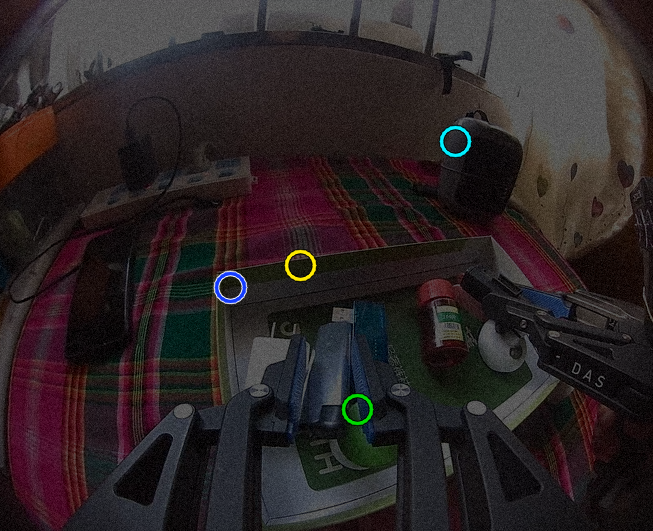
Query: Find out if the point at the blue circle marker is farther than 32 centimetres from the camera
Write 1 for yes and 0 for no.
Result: 0
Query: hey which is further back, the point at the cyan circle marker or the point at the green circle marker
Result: The point at the cyan circle marker.
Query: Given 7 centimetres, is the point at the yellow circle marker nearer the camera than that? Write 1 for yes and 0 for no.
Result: 0
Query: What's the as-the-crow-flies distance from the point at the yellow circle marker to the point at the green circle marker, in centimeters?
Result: 9.7 centimetres.
